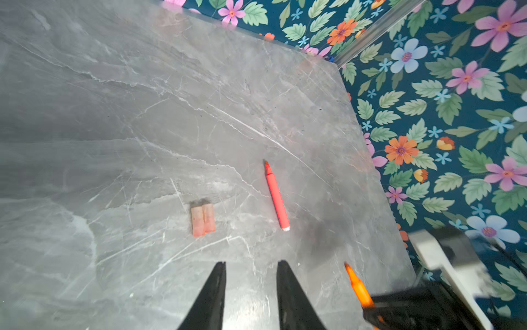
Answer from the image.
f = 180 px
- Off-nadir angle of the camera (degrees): 41
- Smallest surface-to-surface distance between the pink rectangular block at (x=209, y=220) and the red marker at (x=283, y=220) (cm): 12
